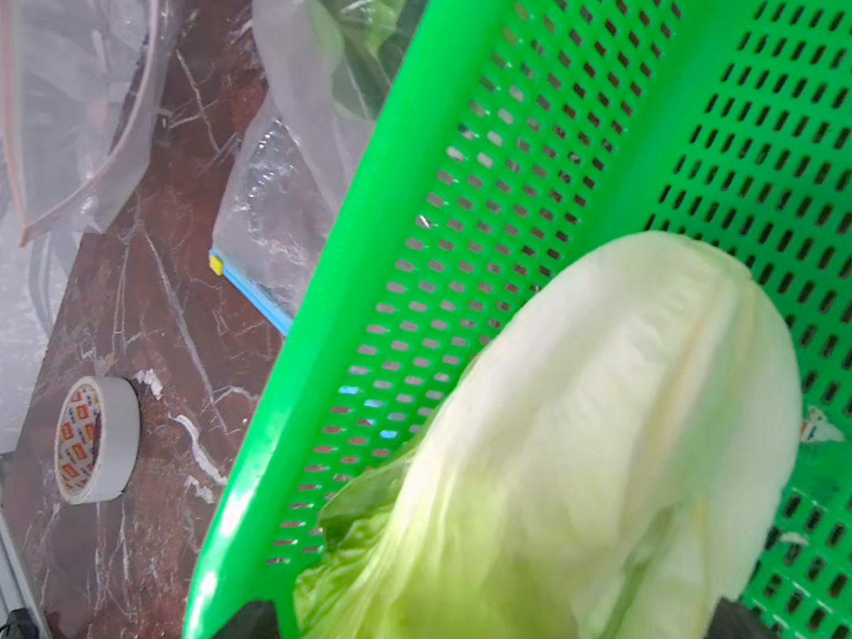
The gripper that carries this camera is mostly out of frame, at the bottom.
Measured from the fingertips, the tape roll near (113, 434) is 421 millimeters away.
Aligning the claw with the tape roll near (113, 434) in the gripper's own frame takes 287 millimeters to the left and 163 millimeters down.
